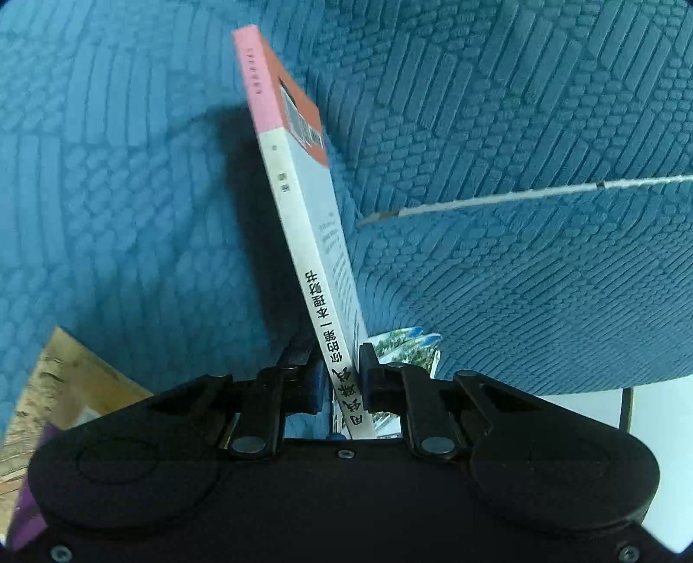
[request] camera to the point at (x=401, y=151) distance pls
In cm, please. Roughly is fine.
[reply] 26
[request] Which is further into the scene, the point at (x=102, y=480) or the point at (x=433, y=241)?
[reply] point at (x=433, y=241)
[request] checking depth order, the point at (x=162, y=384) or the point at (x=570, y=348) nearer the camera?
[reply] point at (x=162, y=384)
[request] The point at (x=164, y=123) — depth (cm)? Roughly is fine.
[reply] 15
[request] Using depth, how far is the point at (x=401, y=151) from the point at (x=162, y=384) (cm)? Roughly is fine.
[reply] 24
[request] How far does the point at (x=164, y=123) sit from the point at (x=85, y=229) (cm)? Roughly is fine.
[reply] 7
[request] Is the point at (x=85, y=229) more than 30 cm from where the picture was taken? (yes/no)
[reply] No.
